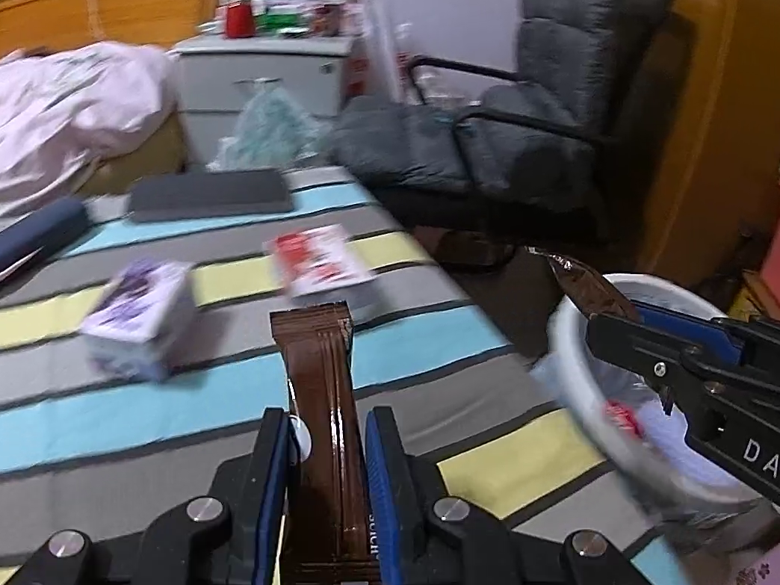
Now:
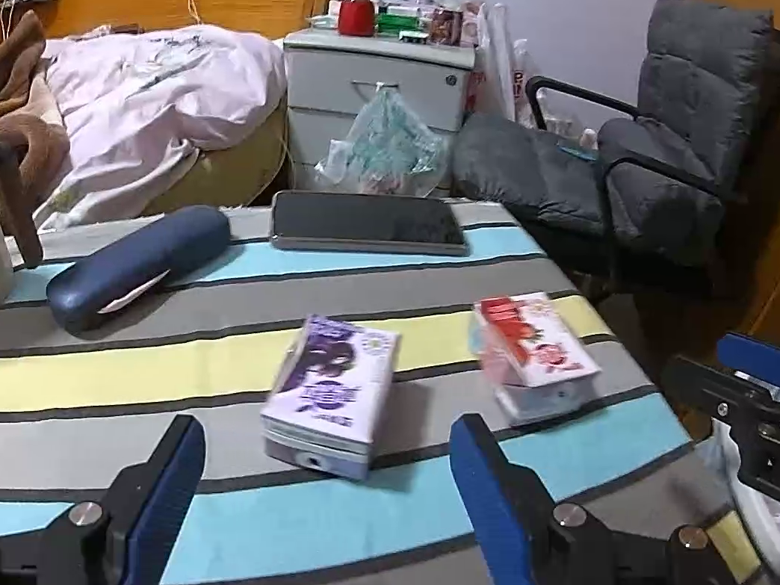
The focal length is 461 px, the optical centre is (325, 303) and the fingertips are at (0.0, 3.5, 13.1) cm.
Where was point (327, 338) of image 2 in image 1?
[137, 274]
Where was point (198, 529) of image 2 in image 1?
[42, 426]
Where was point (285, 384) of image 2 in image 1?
[97, 308]
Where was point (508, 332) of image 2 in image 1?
[292, 257]
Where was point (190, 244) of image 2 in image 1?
[57, 227]
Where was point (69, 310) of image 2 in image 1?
out of view
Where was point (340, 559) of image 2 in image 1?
[140, 441]
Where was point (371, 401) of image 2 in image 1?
[158, 311]
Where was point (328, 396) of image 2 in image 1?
[126, 311]
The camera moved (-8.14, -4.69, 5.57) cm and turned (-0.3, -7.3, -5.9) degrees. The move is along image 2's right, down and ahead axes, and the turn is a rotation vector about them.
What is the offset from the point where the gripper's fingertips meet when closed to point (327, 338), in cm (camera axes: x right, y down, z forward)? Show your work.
Same point in image 1: (137, 274)
Lens distortion: too large to triangulate
Depth by eye ≈ 22.9 cm
Right of the camera = (x - centre x) * depth / focal length = (327 - 325) * 22.9 / 461 = 0.1 cm
Down from the camera = (y - centre y) * depth / focal length = (338 - 303) * 22.9 / 461 = 1.7 cm
From the fingertips = (right, down, depth) - fingertips = (0.1, 1.7, 22.9) - (0.0, 3.5, 13.1) = (0.1, -1.8, 9.8) cm
Is that point where the fingertips would close? no
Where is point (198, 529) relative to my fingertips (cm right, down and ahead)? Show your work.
Same point in image 1: (42, 426)
Lens distortion: large, but it has little effect on this depth
Corrected for the turn = (42, 426) rotated by (0.3, 7.3, 5.9) degrees = (108, 390)
Disparity in y = 390 - 529 = -139 px
Pixels from centre = 390 - 303 = 87 px
Depth = (focal length * move down - pixels from centre * move ahead) / disparity = (461 * (-4.69) - 87 * 5.57) / (-139) = (-2162.09 - 484.59) / (-139) = -2646.68 / (-139) = 19.0 cm
Right of the camera ≈ -5.9 cm
Down from the camera ≈ 10.5 cm
From the fingertips = (right, down, depth) - fingertips = (-5.9, 10.5, 19.0) - (0.0, 3.5, 13.1) = (-5.9, 7.0, 5.9) cm
Is that point where the fingertips would close? no
